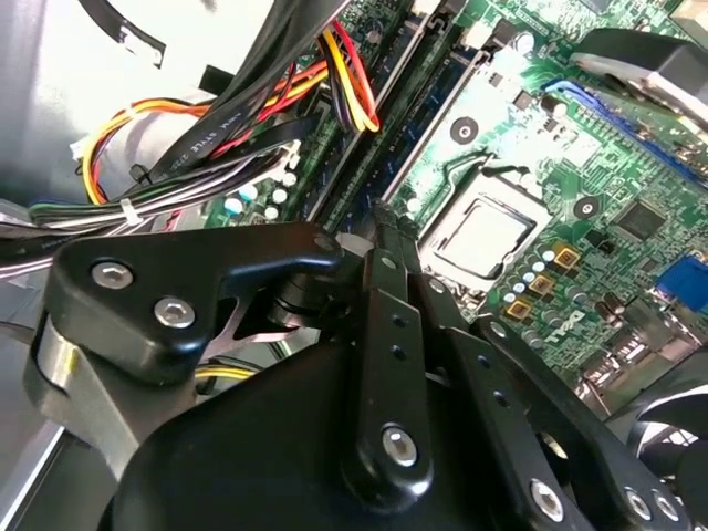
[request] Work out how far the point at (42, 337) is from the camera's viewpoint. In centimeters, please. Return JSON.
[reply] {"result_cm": 7.5}
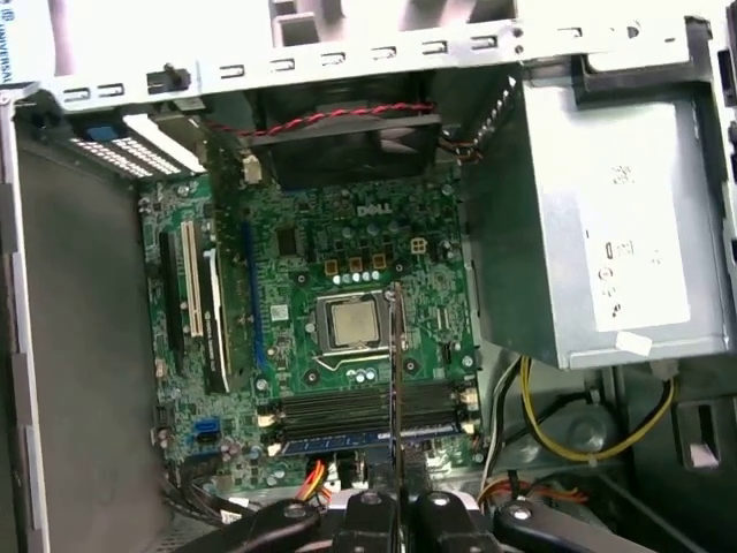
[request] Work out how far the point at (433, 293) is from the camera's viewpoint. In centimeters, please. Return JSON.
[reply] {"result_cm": 34.8}
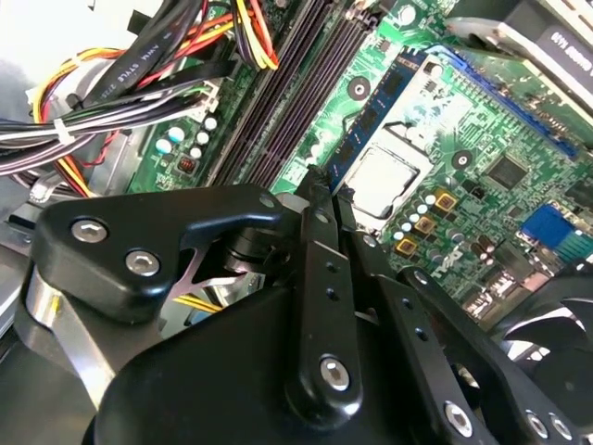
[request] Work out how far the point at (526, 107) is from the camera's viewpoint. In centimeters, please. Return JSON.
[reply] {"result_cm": 16.8}
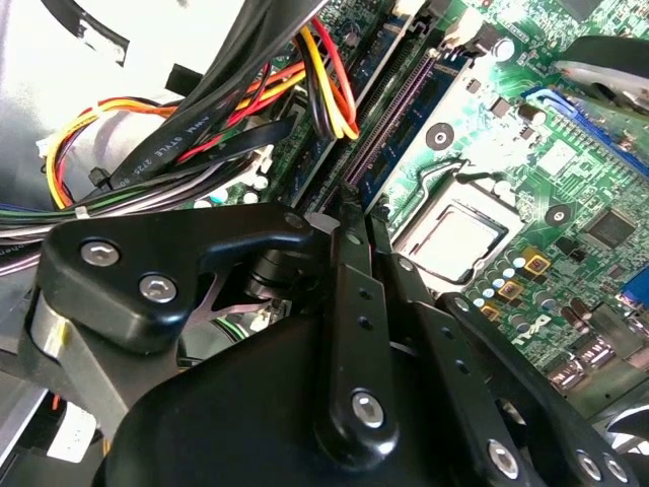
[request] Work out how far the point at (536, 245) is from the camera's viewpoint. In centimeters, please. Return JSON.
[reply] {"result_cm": 19.9}
